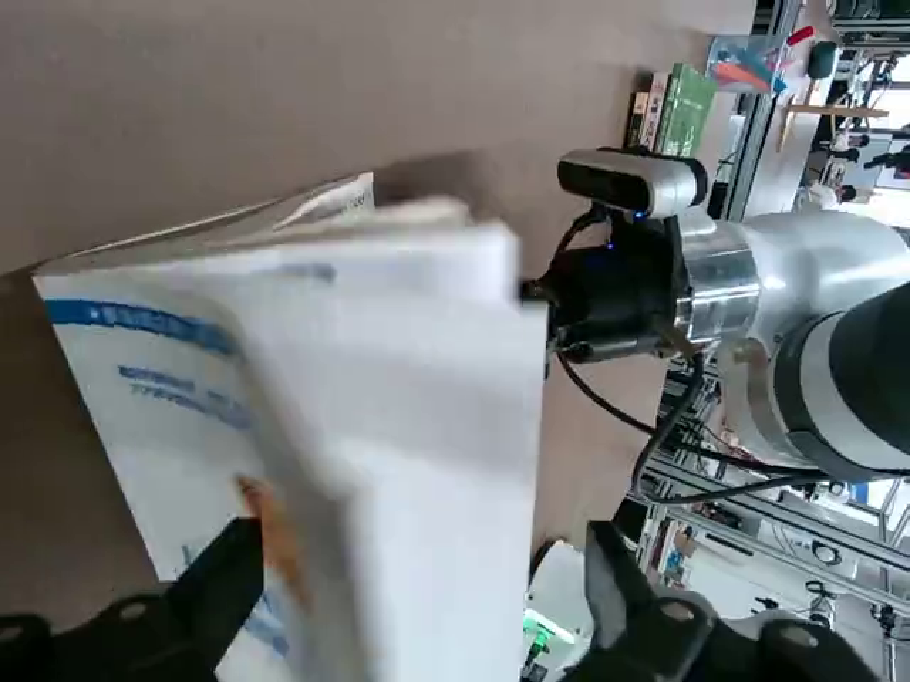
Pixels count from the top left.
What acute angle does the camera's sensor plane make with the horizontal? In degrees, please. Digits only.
60

